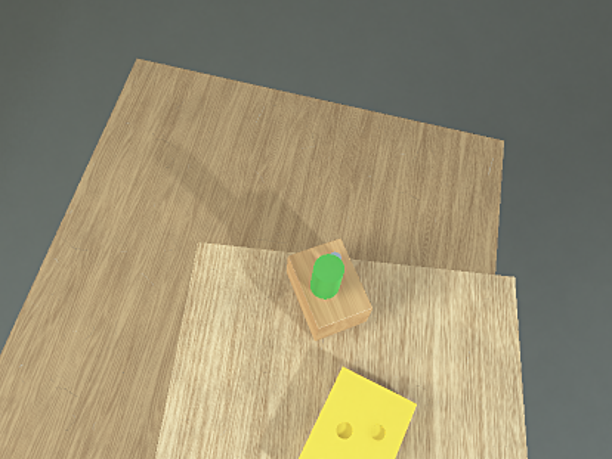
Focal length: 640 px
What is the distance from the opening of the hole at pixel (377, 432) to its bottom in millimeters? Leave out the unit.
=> 3
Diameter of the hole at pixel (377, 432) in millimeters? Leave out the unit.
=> 18
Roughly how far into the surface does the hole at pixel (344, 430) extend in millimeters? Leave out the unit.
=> 5
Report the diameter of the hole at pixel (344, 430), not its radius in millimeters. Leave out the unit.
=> 19
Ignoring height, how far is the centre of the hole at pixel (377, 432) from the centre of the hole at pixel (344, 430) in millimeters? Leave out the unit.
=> 39
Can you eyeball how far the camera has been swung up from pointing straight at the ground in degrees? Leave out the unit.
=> 27
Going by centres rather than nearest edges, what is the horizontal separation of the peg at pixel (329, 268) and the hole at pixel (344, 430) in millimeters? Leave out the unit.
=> 169
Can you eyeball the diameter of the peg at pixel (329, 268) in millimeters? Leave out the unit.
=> 36
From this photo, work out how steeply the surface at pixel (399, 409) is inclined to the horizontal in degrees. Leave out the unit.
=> 0
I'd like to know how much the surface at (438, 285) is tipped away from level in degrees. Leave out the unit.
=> 0
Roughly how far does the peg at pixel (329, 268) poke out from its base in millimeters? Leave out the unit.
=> 55
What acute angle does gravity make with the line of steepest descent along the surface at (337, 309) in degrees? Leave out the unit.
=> 90
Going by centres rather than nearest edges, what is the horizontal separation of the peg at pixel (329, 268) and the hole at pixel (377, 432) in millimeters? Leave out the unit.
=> 181
